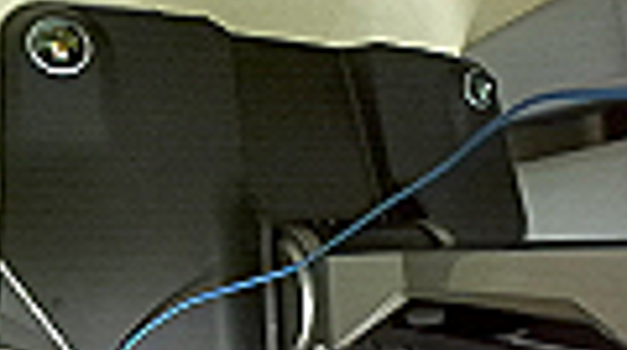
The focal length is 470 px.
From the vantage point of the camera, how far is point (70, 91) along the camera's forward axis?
0.432m

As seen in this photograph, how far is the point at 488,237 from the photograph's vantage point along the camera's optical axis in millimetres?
637

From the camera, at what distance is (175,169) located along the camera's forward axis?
0.453 metres

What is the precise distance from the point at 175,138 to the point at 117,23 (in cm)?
12.9

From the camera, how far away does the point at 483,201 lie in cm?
65.2

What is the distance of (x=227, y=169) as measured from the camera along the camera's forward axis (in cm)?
47.3

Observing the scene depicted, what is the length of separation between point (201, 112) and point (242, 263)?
6.29 inches

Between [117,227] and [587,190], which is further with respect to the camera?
[587,190]

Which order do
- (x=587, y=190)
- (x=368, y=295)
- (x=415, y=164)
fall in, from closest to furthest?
(x=368, y=295) → (x=415, y=164) → (x=587, y=190)

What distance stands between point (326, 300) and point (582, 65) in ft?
2.484

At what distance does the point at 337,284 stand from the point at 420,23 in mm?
847

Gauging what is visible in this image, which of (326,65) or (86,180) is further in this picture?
(326,65)

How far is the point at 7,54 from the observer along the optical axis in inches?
16.21

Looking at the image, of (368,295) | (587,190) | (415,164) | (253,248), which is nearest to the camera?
(368,295)

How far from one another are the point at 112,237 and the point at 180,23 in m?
0.234

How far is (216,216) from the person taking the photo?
0.454 metres

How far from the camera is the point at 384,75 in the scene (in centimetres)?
61.9

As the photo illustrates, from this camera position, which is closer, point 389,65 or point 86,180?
point 86,180

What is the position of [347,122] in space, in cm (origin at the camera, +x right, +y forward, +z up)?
(4.3, 61.6, 6.7)

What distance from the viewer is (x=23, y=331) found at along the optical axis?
1.345ft

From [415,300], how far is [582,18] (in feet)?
2.484

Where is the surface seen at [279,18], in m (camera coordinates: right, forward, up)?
(-0.065, 0.904, 0.296)

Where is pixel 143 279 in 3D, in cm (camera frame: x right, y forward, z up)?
(-15.2, 41.5, -9.4)
